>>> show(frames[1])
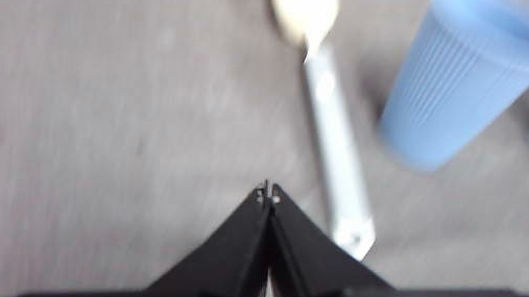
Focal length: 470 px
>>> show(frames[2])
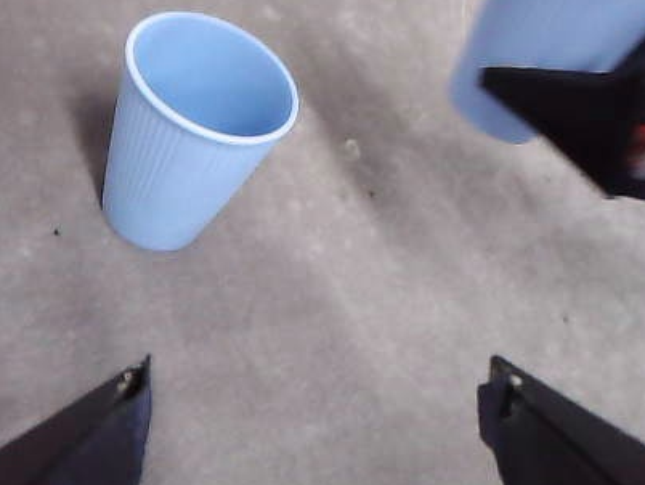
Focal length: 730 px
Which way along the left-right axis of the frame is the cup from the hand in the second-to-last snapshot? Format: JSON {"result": "right"}
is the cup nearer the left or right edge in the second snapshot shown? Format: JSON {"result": "left"}
